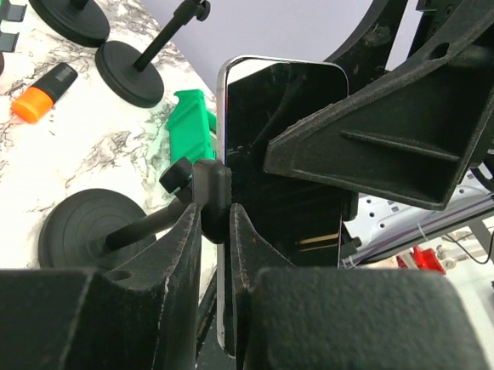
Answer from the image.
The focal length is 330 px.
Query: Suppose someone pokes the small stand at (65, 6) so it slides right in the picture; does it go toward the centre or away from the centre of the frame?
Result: Toward the centre.
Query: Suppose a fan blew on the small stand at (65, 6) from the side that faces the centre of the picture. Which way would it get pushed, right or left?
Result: Left.
